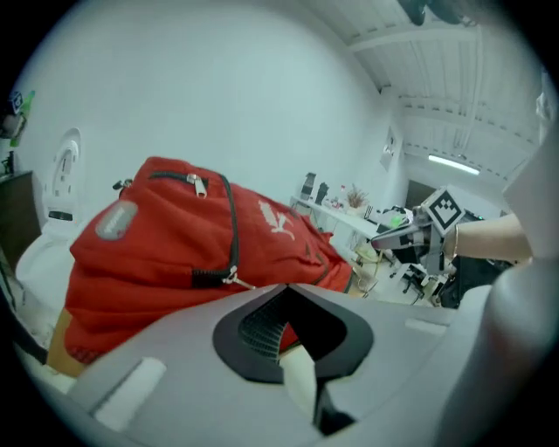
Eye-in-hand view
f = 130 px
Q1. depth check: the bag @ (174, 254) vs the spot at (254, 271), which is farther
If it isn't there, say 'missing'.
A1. The spot at (254, 271)

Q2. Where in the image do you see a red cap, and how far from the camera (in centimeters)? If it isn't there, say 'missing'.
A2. missing

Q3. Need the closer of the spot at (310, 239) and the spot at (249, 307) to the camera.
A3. The spot at (249, 307)

